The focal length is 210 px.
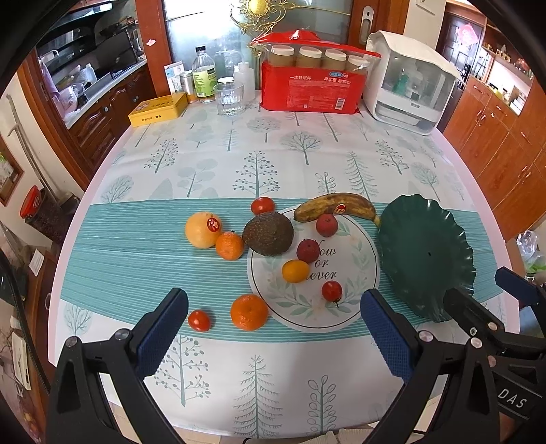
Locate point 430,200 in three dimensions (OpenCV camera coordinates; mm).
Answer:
(325, -64, 336)

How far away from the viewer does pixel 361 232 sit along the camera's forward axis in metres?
0.330

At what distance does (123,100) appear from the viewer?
1149 millimetres

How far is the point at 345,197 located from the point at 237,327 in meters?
0.250

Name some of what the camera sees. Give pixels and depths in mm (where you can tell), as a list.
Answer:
- yellow tin (158,109): 483 mm
- round white placemat (345,304): 271 mm
- glass (229,99)
- spotted banana (336,205): 320 mm
- empty dark green plate (427,256): 296 mm
- dark avocado (269,234): 262 mm

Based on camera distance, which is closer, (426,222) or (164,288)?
(164,288)

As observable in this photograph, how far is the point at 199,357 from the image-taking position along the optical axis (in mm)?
230

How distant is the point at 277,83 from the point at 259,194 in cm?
31.4

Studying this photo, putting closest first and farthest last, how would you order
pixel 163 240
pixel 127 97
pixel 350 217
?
1. pixel 163 240
2. pixel 350 217
3. pixel 127 97

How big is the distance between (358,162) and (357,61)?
0.951 feet

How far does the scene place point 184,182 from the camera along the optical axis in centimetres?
38.0

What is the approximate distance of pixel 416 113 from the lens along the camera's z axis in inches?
17.47

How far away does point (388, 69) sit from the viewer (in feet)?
1.226

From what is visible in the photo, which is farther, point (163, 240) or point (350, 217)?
point (350, 217)

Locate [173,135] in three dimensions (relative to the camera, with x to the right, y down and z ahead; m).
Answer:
(-0.260, -0.255, 0.471)

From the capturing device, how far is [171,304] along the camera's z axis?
9.1cm

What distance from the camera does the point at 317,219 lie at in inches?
13.33

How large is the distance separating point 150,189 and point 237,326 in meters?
0.321
